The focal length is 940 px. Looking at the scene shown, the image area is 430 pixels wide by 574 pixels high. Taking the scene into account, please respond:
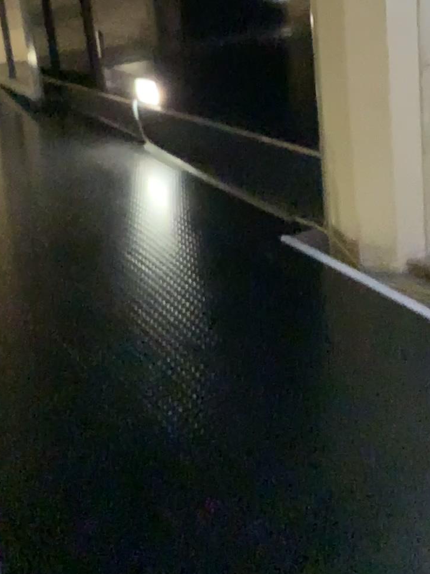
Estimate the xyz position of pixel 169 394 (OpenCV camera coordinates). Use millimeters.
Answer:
(-137, 325, 2958)

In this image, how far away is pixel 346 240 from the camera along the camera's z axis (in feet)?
13.2

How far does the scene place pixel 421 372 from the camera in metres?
2.96

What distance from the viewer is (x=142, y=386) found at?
301 cm

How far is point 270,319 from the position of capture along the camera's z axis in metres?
3.36

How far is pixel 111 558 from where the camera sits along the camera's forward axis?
232 centimetres

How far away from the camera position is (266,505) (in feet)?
8.05

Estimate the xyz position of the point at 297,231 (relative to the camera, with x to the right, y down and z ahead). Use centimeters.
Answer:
(37, -25, 418)

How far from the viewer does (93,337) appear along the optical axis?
335 cm

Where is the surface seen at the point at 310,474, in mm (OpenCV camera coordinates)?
(253, 489, 2547)

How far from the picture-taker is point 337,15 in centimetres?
360

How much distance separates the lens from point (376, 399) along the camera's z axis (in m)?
2.85
